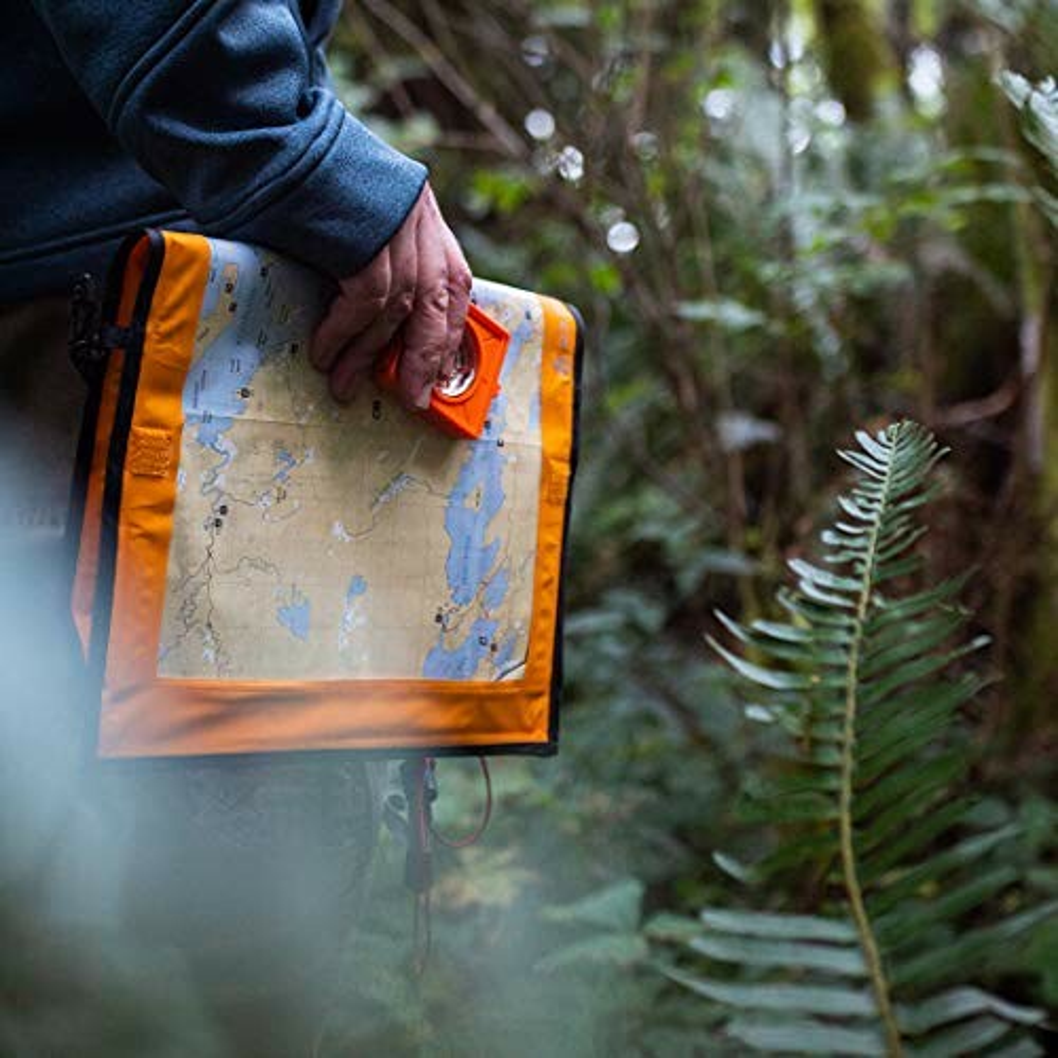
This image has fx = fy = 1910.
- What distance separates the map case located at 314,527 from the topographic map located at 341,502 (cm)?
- about 2.5 centimetres
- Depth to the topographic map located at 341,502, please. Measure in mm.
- about 1193 millimetres
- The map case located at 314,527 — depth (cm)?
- about 118.2 centimetres
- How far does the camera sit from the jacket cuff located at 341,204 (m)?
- about 1.114 metres
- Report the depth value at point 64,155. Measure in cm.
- about 118.6 centimetres
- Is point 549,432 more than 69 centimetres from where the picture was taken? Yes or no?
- yes
